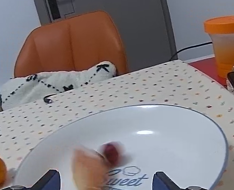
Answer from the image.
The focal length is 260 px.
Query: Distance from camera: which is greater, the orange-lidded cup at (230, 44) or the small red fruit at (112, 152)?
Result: The more distant is the orange-lidded cup.
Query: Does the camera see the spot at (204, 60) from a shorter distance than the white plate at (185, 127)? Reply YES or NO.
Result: NO
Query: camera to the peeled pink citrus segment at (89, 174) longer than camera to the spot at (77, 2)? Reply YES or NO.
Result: NO
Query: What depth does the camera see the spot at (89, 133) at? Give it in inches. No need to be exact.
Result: 12 in, roughly.
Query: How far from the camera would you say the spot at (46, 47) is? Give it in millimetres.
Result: Maybe 1025 mm.
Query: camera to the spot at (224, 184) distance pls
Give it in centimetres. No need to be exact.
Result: It's about 21 cm away.
